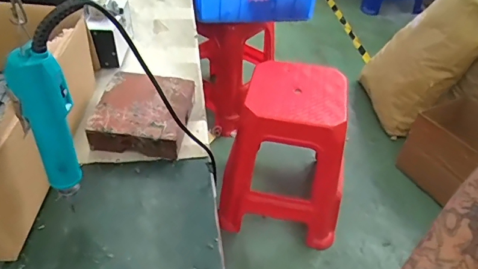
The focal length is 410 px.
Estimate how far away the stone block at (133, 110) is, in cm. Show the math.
Edges: (93, 110), (187, 121)
True span ~ 14.6 cm
Span in the image = sqrt((187 - 93)**2 + (121 - 110)**2) = 95 px
Depth = focal length * true span / span in the image = 410 * 14.6 / 95 = 63.0 cm
